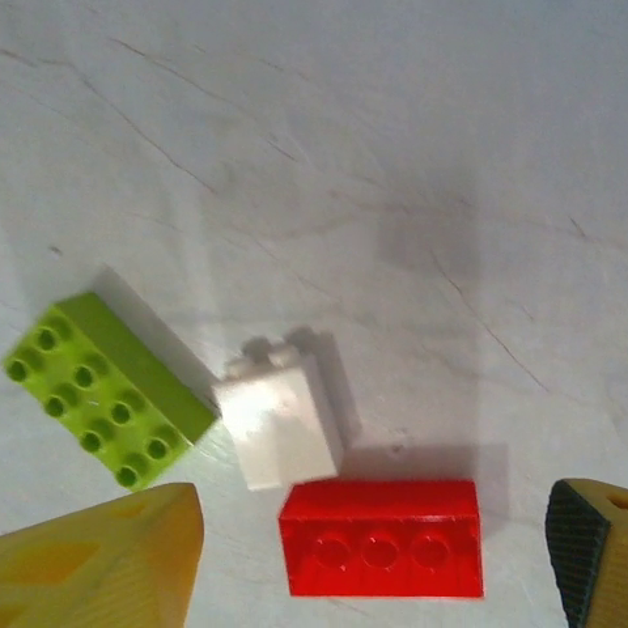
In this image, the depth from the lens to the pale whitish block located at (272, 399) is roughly 16.4 centimetres.
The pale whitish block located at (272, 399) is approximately 3.3 centimetres in width.
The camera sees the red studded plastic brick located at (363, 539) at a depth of 16.7 centimetres.
